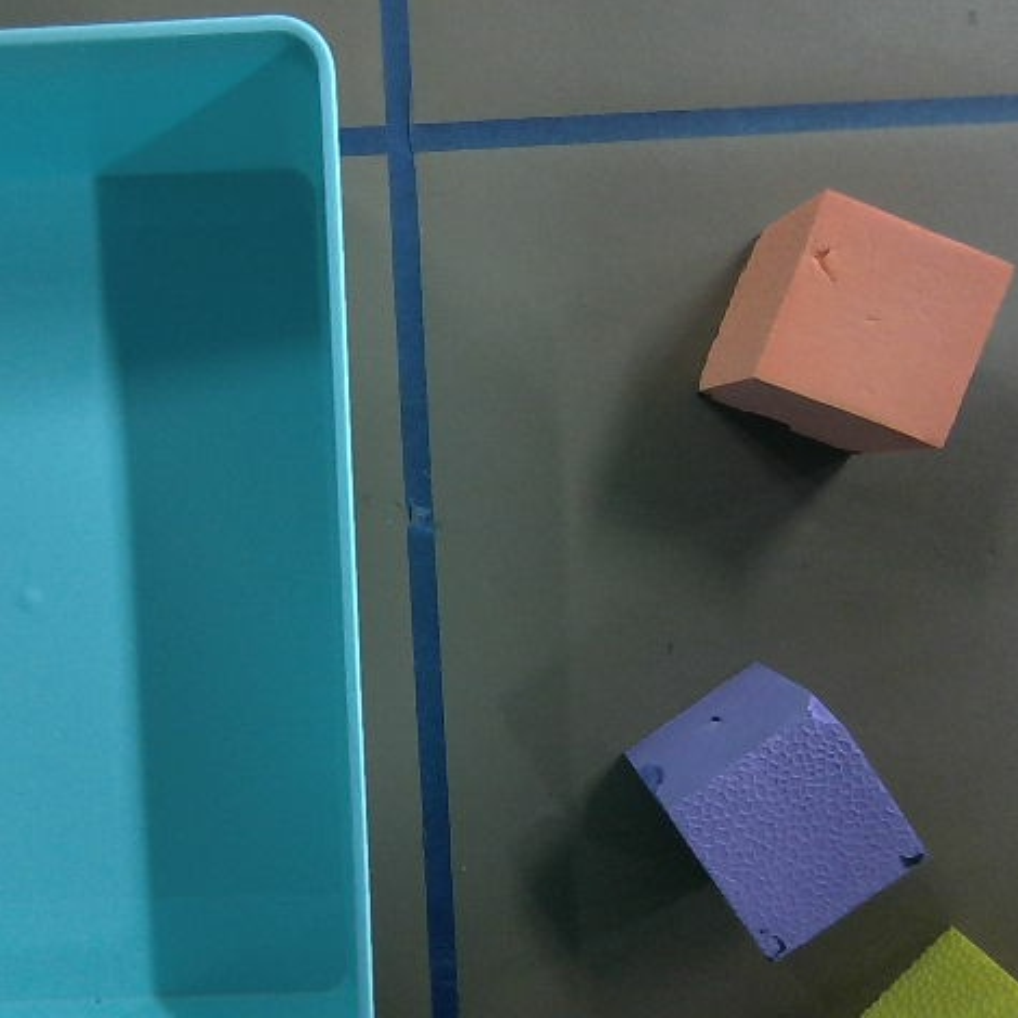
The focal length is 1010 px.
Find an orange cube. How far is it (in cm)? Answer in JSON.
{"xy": [858, 323], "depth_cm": 30.4}
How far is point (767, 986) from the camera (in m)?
0.37
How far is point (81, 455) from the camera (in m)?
0.36
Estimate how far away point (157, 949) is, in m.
0.37
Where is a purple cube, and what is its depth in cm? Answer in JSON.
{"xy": [765, 785], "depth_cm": 31.1}
